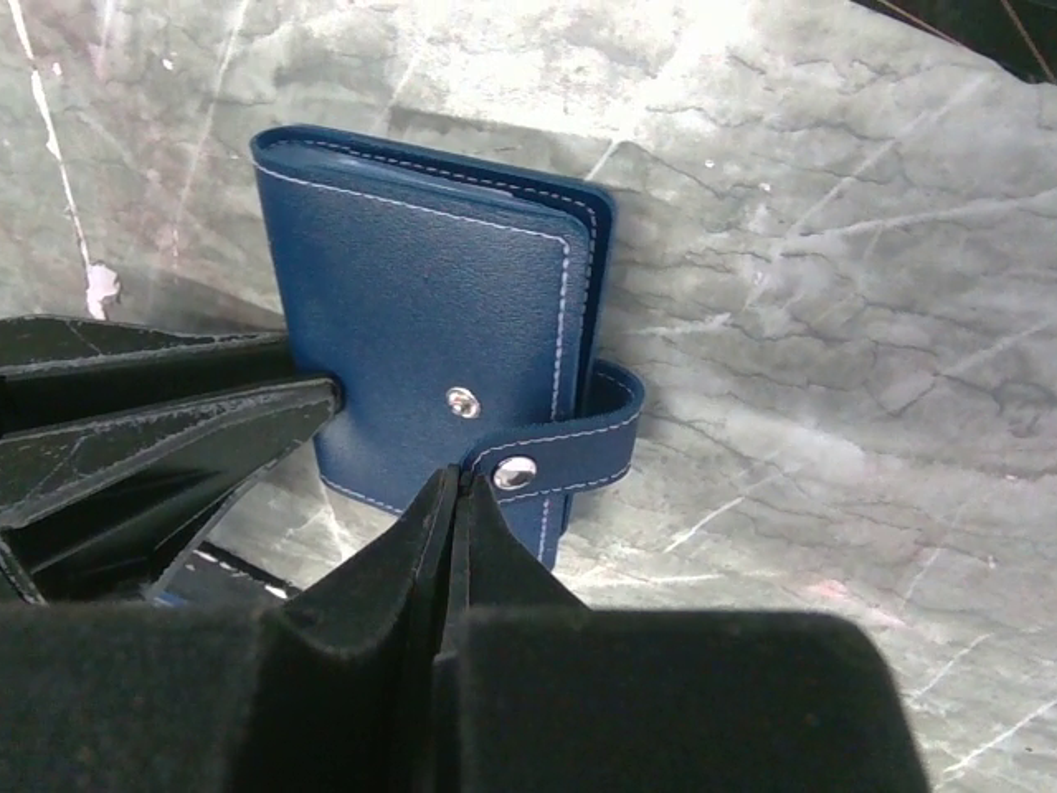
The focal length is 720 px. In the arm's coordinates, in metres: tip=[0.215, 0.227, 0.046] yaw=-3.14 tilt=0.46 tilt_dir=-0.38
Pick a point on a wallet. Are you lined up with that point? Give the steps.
Wallet: pixel (441, 248)
Spot straight below the gripper: (496, 427)
Offset right in the picture ≈ -0.012 m
Offset up in the picture ≈ 0.042 m
Picture right, in the arm's axes = (cos(yaw), sin(yaw)) = (cos(-3.14), sin(-3.14)) = (-1.000, -0.002)
Picture up, in the arm's axes = (-sin(yaw), cos(yaw)) = (0.002, -1.000)
Move = offset right × picture right + offset up × picture up = -0.012 × (-1.000, -0.002) + 0.042 × (0.002, -1.000) = (0.012, -0.042) m
Target = tip + move = (0.215, 0.227) + (0.012, -0.042) = (0.227, 0.185) m
Distance to move = √(0.012² + (-0.042)²) = 0.044 m
Lined up (within 0.02 m)? 0.044 ≥ 0.02, so no
